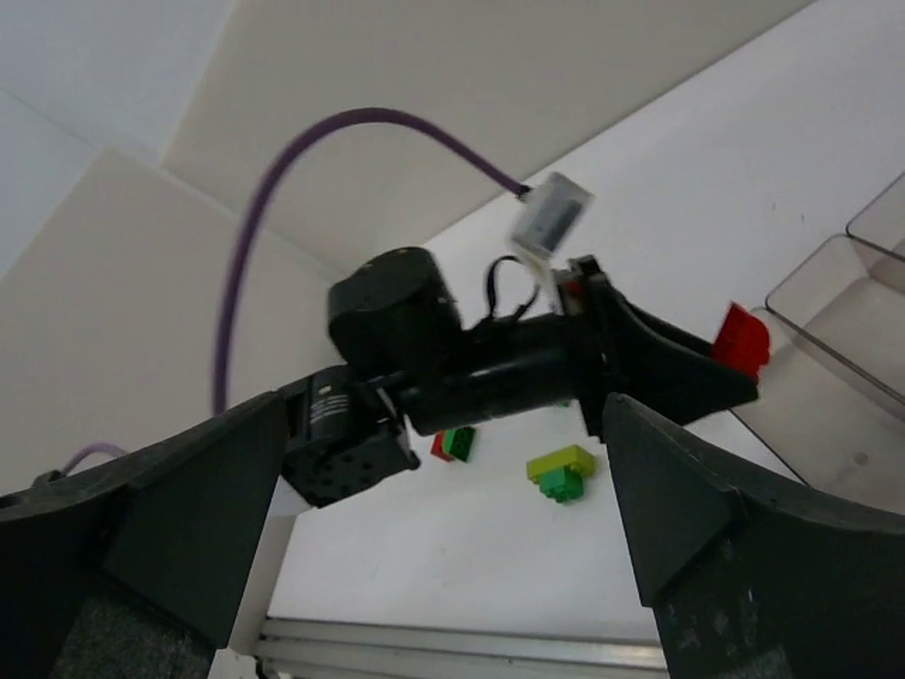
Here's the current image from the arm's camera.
sideways offset the yellow-green brick vs gripper Answer: Right 0.111 meters.
Camera-to-yellow-green brick range? Answer: 0.545 meters.
